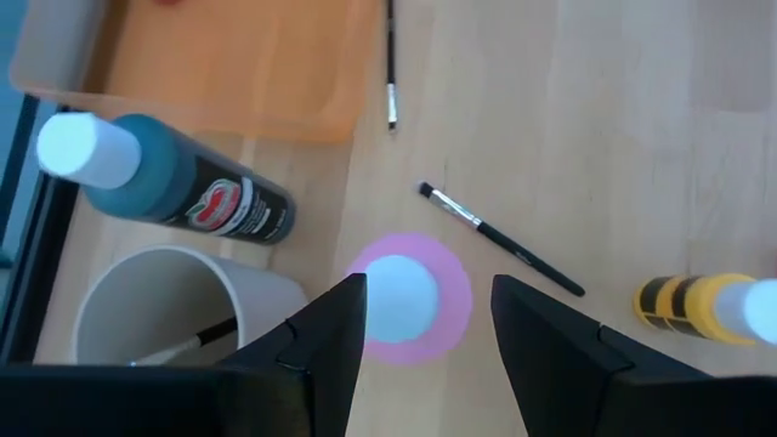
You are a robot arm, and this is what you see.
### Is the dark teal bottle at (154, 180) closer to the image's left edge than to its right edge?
yes

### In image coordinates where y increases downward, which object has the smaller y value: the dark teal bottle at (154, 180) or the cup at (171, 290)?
the dark teal bottle

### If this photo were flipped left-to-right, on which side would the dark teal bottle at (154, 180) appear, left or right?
right

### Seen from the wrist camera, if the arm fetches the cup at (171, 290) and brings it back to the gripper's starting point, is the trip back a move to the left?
no

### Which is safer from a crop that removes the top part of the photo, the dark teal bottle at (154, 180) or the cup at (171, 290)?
the cup

